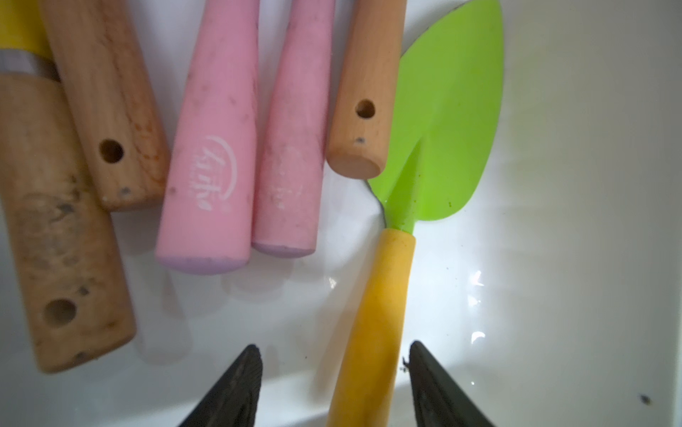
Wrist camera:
- If the camera were rotated 180 degrees about its viewing axis, would the blade at (450, 111) appear to the left of the gripper?
- yes
- On a round trip from its current spot to the green shovel at (416, 193) and back, does the gripper's outbound leg head left in the camera view?
- no
- If we cropped this photo down to only its right half, would the blade at (450, 111) still be in it?
- yes
